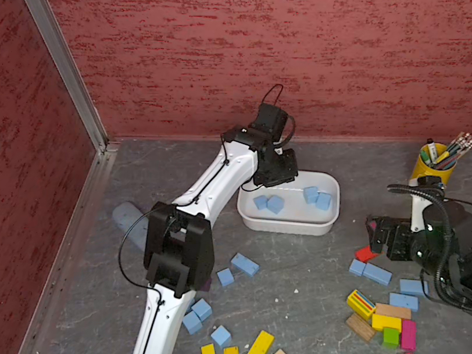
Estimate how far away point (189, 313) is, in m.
0.877
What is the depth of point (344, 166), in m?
1.174
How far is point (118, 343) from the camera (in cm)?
86.9
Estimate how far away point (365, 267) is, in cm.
96.3
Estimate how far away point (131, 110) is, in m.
1.183
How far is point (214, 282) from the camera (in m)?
0.950
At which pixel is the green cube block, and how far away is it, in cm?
(390, 339), 84.6 cm
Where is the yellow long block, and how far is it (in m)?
(260, 349), 0.850 m
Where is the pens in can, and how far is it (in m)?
(445, 158), 1.016 m
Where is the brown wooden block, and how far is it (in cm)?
(354, 321), 88.6 cm
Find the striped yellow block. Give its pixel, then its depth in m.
(358, 302), 0.899 m
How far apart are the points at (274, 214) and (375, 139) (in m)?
0.413
